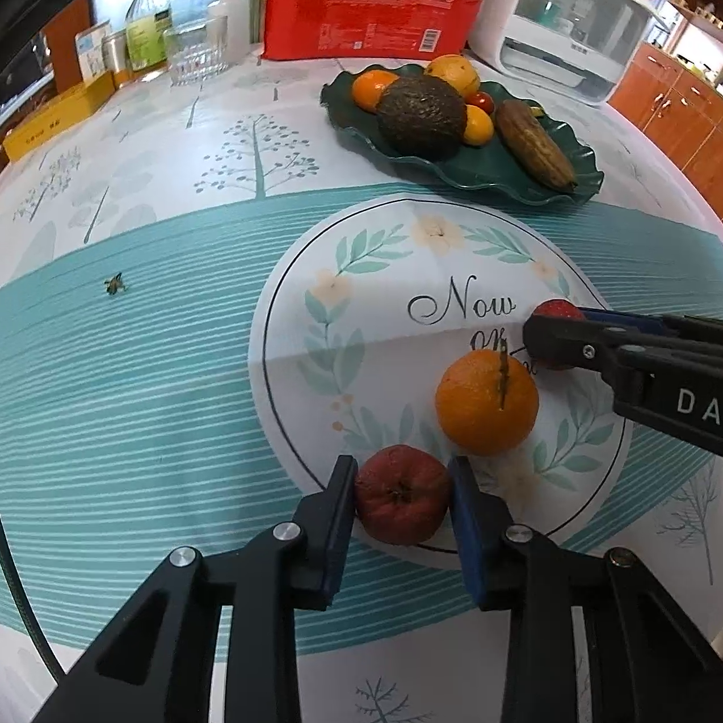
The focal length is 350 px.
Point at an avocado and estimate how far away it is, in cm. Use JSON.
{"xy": [422, 113], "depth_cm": 16.8}
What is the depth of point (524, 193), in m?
0.209
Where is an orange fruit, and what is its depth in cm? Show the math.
Pixel: (473, 419)
Edge pixels: (463, 356), (509, 448)
Size in pixels = sqrt((509 - 463)^2 + (448 - 356)^2) = 103 px
Physical size ≈ 3.9 cm
Distance = focal length * physical size / size in pixels = 350 * 3.9 / 103 = 13.3 cm
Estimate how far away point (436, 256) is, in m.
0.178
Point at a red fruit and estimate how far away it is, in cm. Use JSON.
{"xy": [403, 487], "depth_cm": 10.2}
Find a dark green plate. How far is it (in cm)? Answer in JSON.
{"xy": [482, 167], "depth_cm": 21.7}
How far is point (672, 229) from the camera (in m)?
0.272
